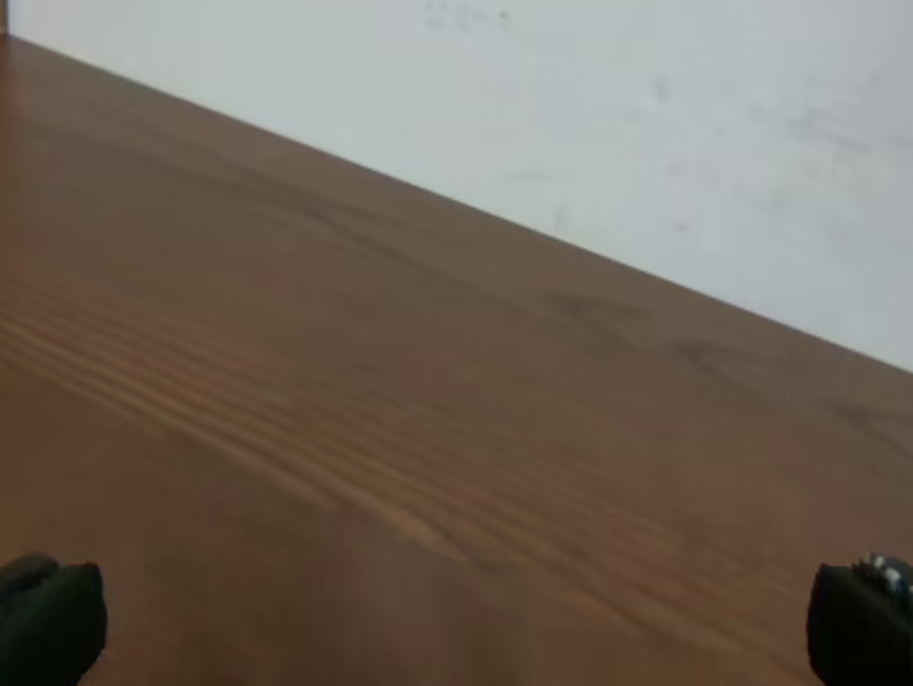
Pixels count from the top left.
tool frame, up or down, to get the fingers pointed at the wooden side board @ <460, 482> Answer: down
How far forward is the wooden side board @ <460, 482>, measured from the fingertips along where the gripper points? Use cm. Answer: roughly 22.4 cm
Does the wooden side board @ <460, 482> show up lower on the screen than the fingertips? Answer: no
